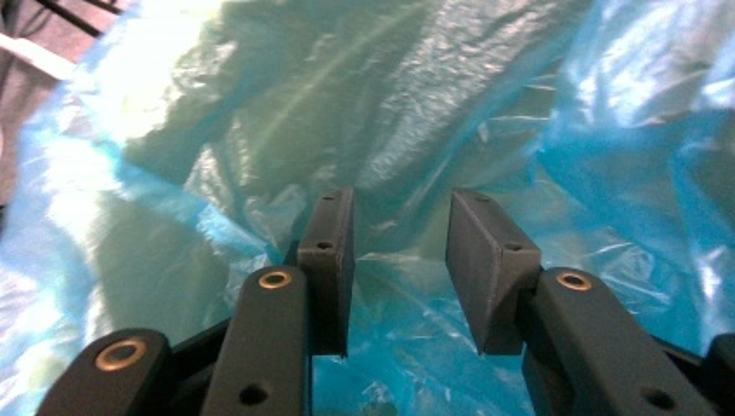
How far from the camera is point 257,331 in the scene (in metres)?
0.06

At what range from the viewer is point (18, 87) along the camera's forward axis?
1.39 m

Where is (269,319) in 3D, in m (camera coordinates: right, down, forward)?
(-0.016, 0.018, 0.060)

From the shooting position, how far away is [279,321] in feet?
0.20

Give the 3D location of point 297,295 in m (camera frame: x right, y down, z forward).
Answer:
(-0.012, 0.015, 0.065)

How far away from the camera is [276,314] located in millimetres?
61

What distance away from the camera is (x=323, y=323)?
77mm

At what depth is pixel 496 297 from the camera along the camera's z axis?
75 mm

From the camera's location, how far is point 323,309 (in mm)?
76

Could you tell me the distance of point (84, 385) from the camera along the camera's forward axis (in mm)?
50

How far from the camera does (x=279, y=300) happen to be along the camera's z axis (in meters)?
0.06
